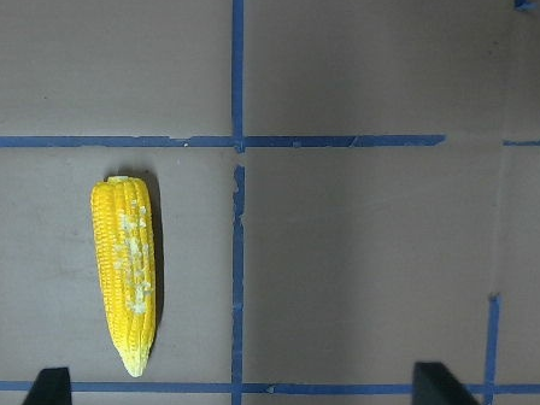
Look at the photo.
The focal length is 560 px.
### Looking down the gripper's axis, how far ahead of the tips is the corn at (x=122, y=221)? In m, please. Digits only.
0.31

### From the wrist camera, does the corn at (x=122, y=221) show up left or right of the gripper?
left

